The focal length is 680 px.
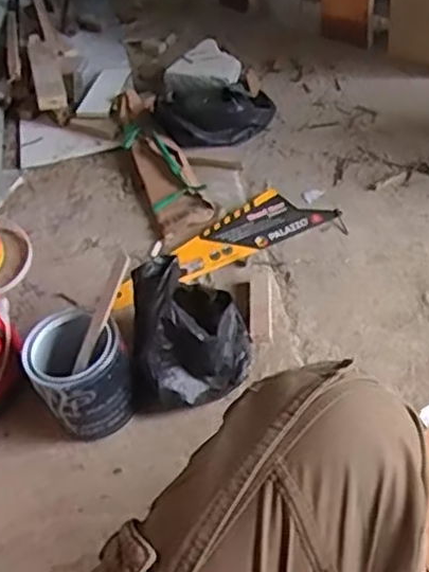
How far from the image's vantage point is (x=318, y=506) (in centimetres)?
37.3

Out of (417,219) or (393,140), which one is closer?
(417,219)

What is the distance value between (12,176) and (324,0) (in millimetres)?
704

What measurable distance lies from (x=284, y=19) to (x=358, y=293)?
0.754 metres

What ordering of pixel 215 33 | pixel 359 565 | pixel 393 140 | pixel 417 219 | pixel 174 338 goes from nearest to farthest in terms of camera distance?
pixel 359 565 → pixel 174 338 → pixel 417 219 → pixel 393 140 → pixel 215 33

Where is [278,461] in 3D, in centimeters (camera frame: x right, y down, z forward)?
(3.6, 9.5, 38.7)

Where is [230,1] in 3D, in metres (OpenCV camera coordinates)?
(0.033, -0.643, 1.468)

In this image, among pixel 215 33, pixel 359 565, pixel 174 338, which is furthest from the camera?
pixel 215 33

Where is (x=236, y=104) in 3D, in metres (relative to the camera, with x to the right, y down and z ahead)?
(0.038, -0.316, 1.153)

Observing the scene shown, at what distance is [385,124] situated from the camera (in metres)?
1.156

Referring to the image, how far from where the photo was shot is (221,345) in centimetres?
82.6

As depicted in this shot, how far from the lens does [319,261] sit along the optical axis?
3.249ft

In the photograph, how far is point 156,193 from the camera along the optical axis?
43.70 inches

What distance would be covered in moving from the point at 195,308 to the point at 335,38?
767 millimetres

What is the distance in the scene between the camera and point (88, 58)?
4.562 feet

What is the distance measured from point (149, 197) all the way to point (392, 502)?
80.3 cm

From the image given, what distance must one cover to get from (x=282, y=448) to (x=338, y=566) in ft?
0.210

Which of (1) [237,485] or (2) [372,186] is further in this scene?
(2) [372,186]

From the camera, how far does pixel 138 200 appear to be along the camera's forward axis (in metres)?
1.124

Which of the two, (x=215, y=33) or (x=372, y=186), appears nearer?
(x=372, y=186)

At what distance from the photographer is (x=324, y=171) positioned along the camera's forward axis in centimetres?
110.5

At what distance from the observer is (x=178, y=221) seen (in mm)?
1059

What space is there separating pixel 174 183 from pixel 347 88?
40.7 cm
